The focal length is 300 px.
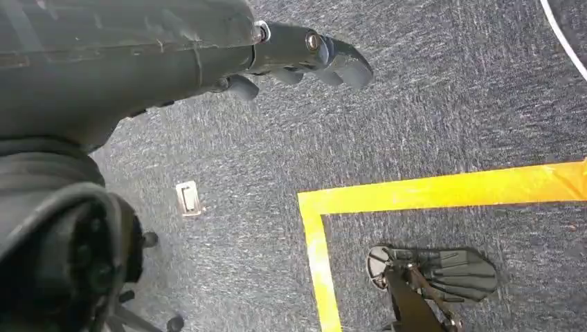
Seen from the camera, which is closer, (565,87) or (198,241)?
(565,87)

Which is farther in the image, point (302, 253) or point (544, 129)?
point (302, 253)

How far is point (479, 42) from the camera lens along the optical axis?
430 mm

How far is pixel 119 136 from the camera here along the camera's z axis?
1.028m

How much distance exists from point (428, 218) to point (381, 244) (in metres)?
0.099

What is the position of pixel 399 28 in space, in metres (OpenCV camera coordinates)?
(0.166, -0.230, 0.485)

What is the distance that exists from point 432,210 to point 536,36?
0.286 m

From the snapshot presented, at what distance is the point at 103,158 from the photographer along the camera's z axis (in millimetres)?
1098

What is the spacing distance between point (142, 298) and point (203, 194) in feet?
1.703

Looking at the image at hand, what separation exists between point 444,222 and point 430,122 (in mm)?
165

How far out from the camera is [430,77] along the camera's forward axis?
47.1 centimetres

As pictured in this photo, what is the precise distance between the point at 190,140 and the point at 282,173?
0.327 meters

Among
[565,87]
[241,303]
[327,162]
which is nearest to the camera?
[565,87]

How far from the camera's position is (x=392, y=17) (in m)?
0.488

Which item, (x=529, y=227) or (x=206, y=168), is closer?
(x=529, y=227)

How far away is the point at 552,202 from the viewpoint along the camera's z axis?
40.9cm

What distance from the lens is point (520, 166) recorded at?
0.423m

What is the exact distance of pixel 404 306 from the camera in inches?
14.78

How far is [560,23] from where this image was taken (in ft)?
1.258

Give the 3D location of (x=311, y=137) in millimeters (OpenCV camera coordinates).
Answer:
(27, -62, 607)

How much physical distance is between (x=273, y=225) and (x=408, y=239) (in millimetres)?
301

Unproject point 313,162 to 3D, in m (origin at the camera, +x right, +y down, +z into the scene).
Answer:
(0.030, -0.010, 0.612)

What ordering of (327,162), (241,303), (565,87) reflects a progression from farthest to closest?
(241,303)
(327,162)
(565,87)
